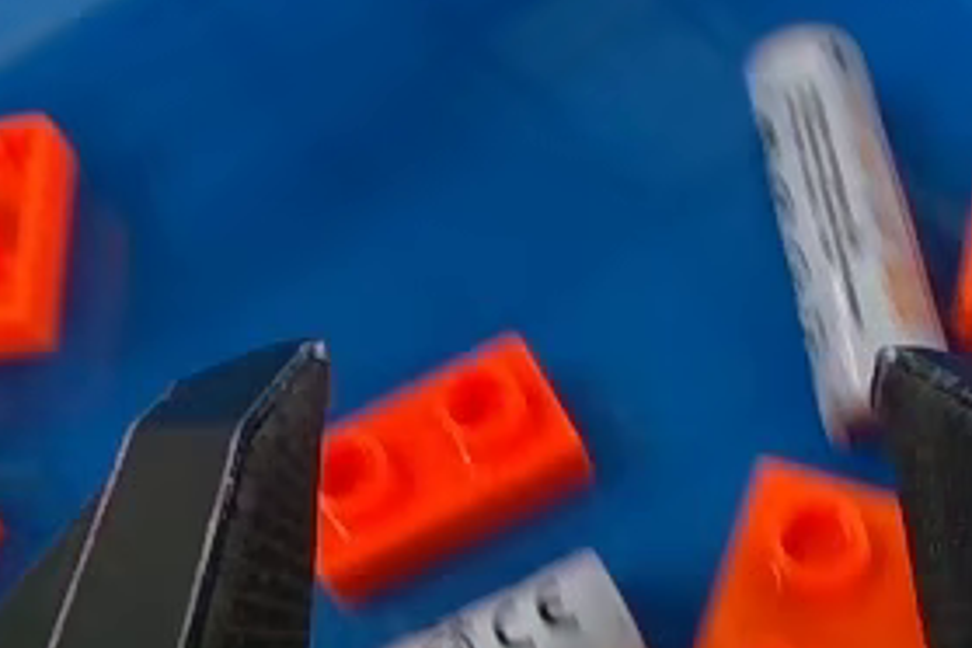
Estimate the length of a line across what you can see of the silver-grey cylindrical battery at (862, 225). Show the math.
Actual size ≈ 1.3 cm
Edges: (786, 242), (905, 216)
Size in pixels = √((905 - 786)² + (242 - 216)²) = 122 px
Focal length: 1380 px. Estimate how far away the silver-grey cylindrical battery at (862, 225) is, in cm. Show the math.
Depth = focal length · actual size / size in pixels = 1380 · 1.3 / 122 = 14.7 cm
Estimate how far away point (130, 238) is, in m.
0.185
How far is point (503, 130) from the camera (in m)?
0.182
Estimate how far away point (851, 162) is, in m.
0.153
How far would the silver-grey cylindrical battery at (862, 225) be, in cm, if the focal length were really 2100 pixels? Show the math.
Depth = focal length · actual size / size in pixels = 2100 · 1.3 / 122 = 22.4 cm
